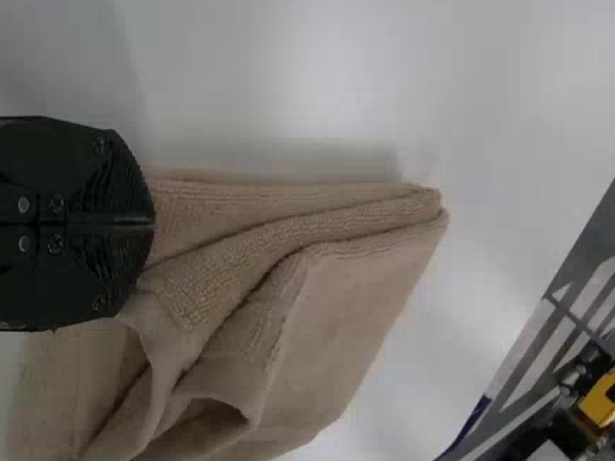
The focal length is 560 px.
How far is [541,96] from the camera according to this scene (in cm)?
36.0

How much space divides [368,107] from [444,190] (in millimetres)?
118

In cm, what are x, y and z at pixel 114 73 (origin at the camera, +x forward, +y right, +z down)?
(18.7, -6.4, -5.3)

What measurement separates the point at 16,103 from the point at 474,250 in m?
0.373

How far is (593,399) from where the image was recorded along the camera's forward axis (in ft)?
21.640

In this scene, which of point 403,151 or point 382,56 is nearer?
point 382,56

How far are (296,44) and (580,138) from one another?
31.4 centimetres

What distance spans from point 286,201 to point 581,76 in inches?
9.75

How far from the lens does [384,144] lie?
297 millimetres

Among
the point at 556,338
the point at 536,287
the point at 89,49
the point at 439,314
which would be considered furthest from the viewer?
the point at 556,338

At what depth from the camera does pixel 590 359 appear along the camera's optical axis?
22.190 ft

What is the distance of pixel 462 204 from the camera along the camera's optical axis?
1.296 ft

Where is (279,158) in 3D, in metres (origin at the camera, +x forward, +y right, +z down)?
(0.259, -0.013, -0.034)

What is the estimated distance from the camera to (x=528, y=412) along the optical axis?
6.949m

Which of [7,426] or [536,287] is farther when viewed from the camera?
[536,287]

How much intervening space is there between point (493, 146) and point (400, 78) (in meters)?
0.125

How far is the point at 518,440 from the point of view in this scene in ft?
26.243

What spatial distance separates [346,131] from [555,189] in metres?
0.282

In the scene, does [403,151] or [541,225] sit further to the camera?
[541,225]

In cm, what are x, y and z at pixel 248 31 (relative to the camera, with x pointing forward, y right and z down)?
(20.6, -2.2, -7.4)

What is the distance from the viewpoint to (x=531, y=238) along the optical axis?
515mm

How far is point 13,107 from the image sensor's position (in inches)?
6.88

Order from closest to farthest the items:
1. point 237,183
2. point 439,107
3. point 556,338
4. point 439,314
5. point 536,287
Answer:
point 237,183, point 439,107, point 439,314, point 536,287, point 556,338
